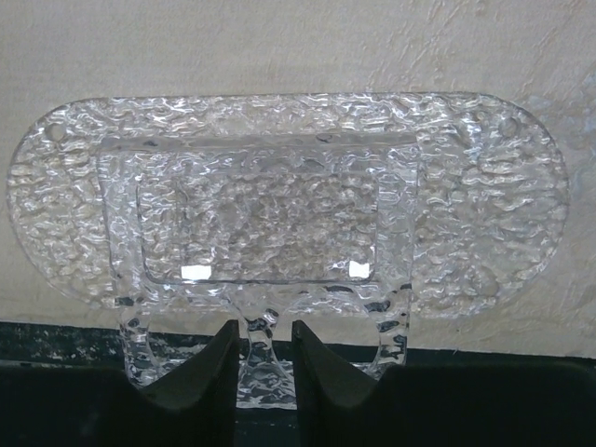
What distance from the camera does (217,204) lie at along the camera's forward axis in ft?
0.692

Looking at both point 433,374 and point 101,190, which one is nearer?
point 433,374

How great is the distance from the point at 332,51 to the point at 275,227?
0.301ft

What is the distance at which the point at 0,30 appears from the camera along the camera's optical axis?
193 mm

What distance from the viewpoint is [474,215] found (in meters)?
0.215

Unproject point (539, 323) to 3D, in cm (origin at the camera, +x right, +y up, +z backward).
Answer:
(13.3, -5.5, -23.0)

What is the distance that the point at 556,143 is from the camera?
0.681ft

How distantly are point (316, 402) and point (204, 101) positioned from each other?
16.2cm

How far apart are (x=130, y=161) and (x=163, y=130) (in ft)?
0.077

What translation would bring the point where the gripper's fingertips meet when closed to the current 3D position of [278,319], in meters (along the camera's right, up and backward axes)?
(0.001, -0.017, -0.083)

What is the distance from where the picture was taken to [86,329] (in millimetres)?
231

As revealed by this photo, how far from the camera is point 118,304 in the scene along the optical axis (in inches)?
8.90

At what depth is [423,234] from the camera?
217 mm

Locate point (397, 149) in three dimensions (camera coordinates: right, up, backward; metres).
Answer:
(0.049, 0.037, -0.206)

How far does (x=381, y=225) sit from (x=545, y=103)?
0.098 meters

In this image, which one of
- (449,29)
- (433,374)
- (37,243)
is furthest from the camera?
(37,243)

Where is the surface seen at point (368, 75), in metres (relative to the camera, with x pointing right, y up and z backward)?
(0.034, 0.072, -0.200)

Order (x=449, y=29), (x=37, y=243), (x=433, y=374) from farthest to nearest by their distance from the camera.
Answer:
1. (x=37, y=243)
2. (x=449, y=29)
3. (x=433, y=374)

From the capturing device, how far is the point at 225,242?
0.216m

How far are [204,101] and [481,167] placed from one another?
0.144 m

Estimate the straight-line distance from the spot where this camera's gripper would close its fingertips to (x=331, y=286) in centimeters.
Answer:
8.3

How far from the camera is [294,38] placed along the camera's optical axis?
7.72 inches

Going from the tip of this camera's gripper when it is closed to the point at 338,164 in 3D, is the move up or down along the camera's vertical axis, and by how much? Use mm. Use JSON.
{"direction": "up", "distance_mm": 68}

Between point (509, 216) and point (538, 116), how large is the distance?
0.166 ft

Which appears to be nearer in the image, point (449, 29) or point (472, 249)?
point (449, 29)

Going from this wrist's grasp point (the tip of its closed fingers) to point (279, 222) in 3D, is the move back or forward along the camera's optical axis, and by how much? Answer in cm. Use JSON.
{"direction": "forward", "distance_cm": 6.8}

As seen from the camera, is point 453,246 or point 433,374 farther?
point 453,246
